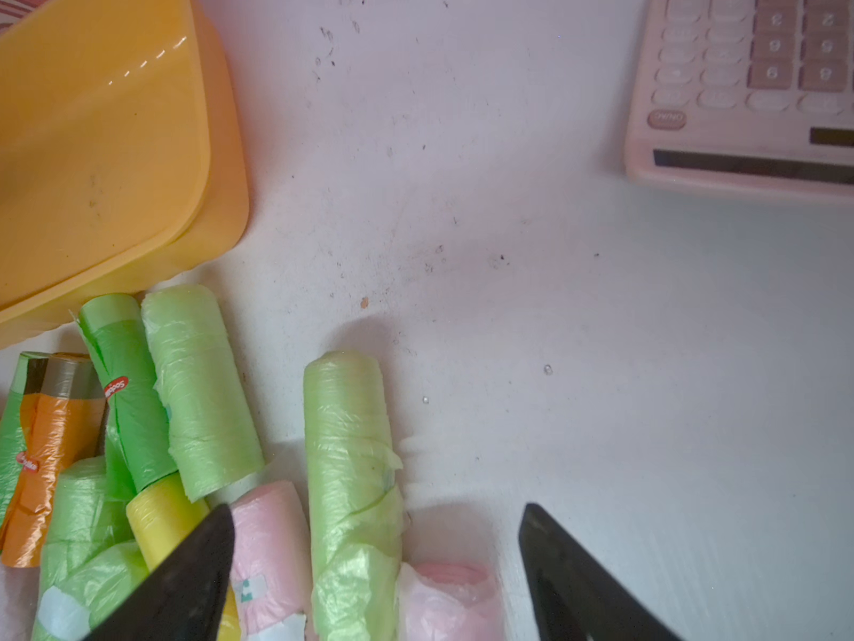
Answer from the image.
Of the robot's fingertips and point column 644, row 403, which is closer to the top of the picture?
point column 644, row 403
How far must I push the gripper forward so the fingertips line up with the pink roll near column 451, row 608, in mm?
40
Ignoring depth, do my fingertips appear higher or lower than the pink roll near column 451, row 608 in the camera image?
higher
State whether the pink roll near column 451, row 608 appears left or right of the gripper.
right
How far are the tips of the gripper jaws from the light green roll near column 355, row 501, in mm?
116
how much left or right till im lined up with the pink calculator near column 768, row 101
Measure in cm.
right: 20.6
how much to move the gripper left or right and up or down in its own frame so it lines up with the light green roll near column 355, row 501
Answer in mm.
left: 12 and down: 88
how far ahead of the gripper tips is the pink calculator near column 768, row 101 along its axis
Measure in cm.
15.6
